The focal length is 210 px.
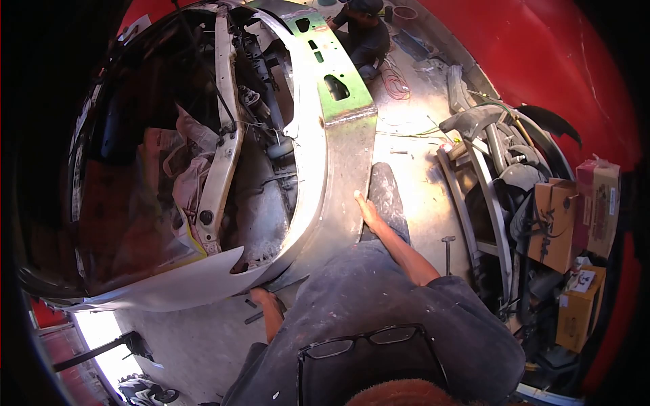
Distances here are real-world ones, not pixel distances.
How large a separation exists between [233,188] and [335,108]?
1.518 feet

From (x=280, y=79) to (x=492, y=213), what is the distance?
177.9 centimetres

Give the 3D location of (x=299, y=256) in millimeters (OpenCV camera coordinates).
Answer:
(-101, 153, 685)

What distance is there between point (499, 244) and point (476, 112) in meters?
0.743

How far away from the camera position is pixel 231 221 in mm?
669

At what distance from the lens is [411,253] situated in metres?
0.516

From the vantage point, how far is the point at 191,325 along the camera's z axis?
57.93 inches

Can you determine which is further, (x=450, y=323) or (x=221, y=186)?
(x=221, y=186)

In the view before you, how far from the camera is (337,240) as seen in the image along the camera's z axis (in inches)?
26.45

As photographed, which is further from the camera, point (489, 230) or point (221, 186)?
point (489, 230)

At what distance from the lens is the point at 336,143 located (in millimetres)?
689

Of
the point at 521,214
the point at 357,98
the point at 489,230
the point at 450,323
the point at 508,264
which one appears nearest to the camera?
the point at 450,323

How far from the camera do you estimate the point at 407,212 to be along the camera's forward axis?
155.3 cm

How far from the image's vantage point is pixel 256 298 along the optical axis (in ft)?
2.151

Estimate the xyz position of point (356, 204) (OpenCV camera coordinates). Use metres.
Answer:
(0.084, -0.022, 0.672)

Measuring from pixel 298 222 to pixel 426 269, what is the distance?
0.396m

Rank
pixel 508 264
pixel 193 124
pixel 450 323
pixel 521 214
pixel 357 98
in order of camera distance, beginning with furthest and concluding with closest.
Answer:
1. pixel 508 264
2. pixel 521 214
3. pixel 357 98
4. pixel 193 124
5. pixel 450 323

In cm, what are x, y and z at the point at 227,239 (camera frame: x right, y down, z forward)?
(-34.5, 9.6, 63.8)

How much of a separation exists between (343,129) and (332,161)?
0.126m

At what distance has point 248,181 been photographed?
0.650 m

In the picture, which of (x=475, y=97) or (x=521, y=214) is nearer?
(x=521, y=214)

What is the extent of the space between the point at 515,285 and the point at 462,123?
3.195ft

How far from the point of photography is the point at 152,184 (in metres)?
0.463
